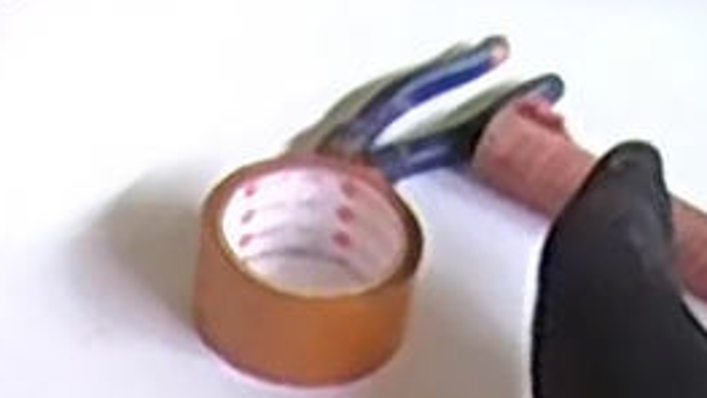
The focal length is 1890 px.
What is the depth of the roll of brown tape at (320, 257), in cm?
84.0
